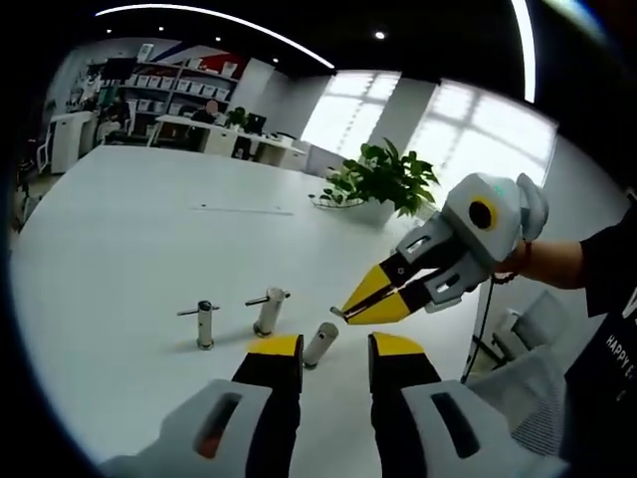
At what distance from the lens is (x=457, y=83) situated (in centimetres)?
192.3

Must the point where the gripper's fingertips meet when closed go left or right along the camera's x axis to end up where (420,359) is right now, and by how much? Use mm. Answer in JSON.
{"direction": "right", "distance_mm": 34}

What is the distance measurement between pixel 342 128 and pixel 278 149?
123.3 centimetres

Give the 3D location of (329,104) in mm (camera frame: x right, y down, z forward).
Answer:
(-27, -2871, 3702)

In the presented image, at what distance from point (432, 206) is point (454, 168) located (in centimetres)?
55.9

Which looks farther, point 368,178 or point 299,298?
point 368,178

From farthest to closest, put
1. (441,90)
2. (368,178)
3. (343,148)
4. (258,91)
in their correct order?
(258,91) → (343,148) → (441,90) → (368,178)

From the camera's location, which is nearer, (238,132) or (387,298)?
(387,298)

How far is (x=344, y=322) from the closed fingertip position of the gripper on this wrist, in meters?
0.199

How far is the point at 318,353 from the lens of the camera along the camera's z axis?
0.199m

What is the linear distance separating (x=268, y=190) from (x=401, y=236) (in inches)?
24.25

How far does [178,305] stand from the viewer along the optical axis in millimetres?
193

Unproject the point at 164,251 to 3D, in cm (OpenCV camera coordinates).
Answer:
(-25.4, 1.4, 24.7)

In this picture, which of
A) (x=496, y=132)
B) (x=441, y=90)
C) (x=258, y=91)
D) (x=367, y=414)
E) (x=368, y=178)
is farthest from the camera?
(x=258, y=91)

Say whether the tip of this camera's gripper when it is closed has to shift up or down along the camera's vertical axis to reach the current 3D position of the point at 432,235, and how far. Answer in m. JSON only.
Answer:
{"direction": "up", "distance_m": 0.065}

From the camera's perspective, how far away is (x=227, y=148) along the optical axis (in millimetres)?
2410

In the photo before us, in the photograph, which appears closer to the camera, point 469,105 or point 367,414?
point 367,414

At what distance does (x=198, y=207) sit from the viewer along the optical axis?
0.396 metres

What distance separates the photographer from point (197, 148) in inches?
100.36

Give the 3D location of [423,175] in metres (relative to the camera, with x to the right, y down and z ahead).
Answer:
(0.384, -0.278, 0.789)

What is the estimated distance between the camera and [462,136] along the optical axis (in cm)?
200.7

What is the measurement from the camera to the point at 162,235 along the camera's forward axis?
271 millimetres

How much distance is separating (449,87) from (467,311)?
10.124 feet

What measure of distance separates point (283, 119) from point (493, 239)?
575.3cm

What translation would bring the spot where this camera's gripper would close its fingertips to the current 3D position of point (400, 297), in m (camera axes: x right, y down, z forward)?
(0.051, -0.016, 0.040)

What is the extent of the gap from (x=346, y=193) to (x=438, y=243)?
2.210ft

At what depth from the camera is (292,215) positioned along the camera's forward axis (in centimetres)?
58.9
